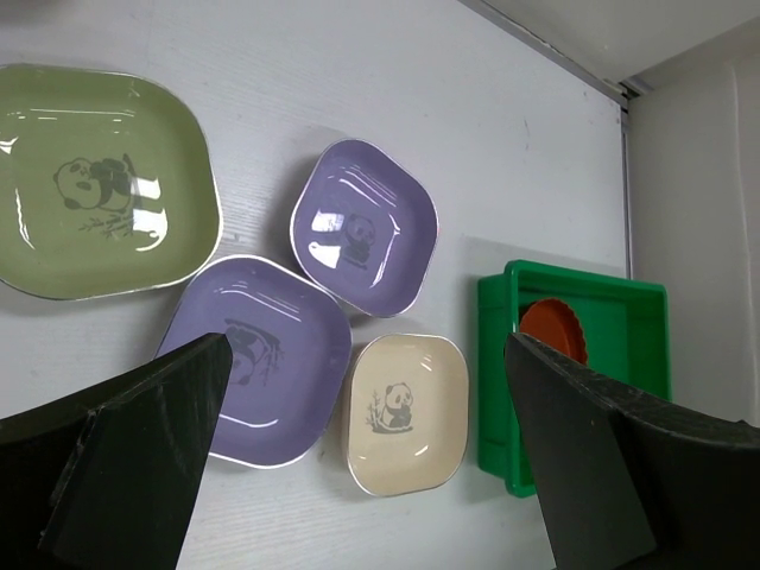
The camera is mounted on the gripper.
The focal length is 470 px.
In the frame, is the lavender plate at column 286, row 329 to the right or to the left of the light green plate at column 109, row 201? right
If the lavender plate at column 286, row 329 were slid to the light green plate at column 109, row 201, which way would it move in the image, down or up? up
